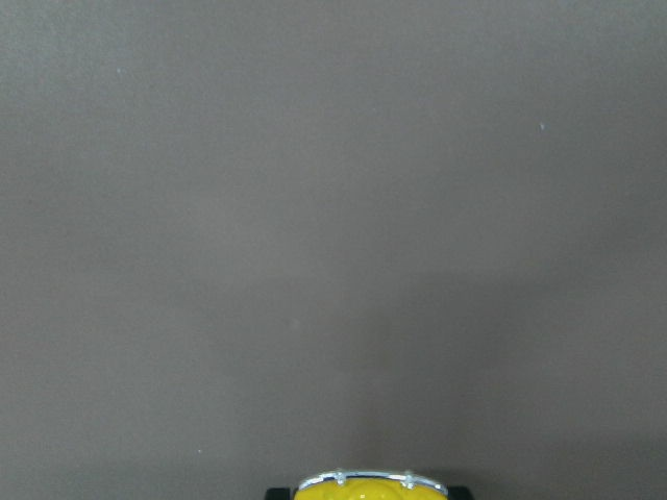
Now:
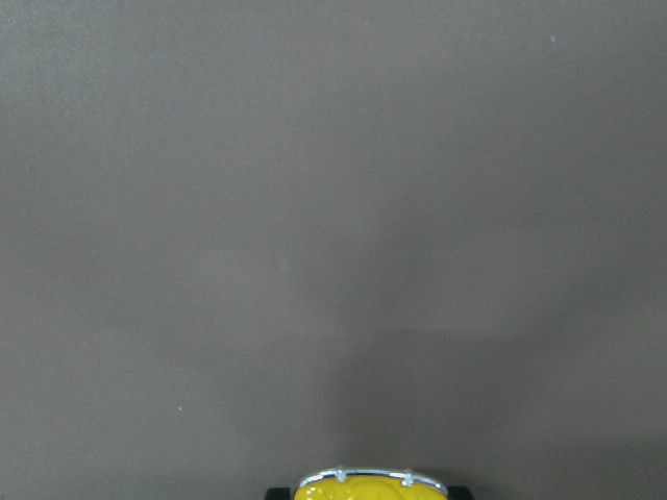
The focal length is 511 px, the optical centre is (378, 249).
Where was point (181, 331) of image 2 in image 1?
[212, 379]
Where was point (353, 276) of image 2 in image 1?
[369, 333]
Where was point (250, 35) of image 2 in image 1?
[279, 115]
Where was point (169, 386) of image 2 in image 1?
[200, 428]
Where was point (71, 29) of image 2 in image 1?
[115, 105]
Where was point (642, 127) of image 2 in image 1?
[631, 205]
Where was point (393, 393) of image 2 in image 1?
[402, 438]
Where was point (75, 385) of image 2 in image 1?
[115, 426]
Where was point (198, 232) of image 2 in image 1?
[229, 291]
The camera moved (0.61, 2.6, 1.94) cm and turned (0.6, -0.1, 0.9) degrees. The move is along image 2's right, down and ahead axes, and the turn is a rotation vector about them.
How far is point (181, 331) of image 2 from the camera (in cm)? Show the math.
Match in image 1: (212, 379)
Lens distortion: small
With the camera's turn undone = (212, 379) rotated by (-0.6, 0.1, -0.9) degrees = (215, 387)
Disparity in y = 387 − 331 = 56 px
Pixels from centre = 387 − 249 = 138 px
Depth = (focal length × move down − pixels from centre × move ahead) ÷ disparity = (511 × 2.6 − 138 × 1.94) ÷ 56 = (1328.6 − 267.72) ÷ 56 = 1060.88 ÷ 56 = 18.9 cm
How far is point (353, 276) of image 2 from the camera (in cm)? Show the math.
Match in image 1: (369, 333)
Lens distortion: small
With the camera's turn undone = (369, 333) rotated by (-0.6, 0.1, -0.9) degrees = (371, 339)
Disparity in y = 339 − 276 = 63 px
Pixels from centre = 339 − 249 = 90 px
Depth = (focal length × move down − pixels from centre × move ahead) ÷ disparity = (511 × 2.6 − 90 × 1.94) ÷ 63 = (1328.6 − 174.6) ÷ 63 = 1154 ÷ 63 = 18.3 cm
